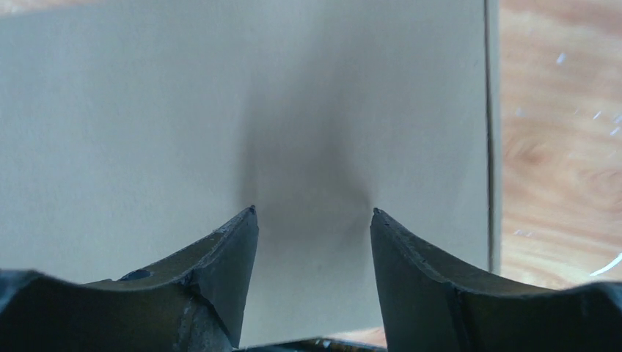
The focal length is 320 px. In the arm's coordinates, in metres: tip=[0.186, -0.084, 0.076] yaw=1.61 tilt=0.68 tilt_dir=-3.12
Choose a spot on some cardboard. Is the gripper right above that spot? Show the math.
Cardboard: at (193, 109)
Spot straight below the gripper: (312, 183)
Gap right in the image ≈ -0.077 m
Gap up in the image ≈ 0.048 m
Image right, in the arm's axes = (cos(yaw), sin(yaw)) = (cos(1.61), sin(1.61)) = (-0.039, 0.999)
Image up, in the arm's axes = (-sin(yaw), cos(yaw)) = (-0.999, -0.039)
Move = gap right · image right + gap up · image up = -0.077 · (-0.039, 0.999) + 0.048 · (-0.999, -0.039) = (-0.045, -0.079) m
Goal = tip + move = (0.186, -0.084) + (-0.045, -0.079) = (0.141, -0.163) m
Length of the move = √((-0.045)² + (-0.079)²) = 0.091 m
Lined up (within 0.02 m)? 0.091 ≥ 0.02, so no
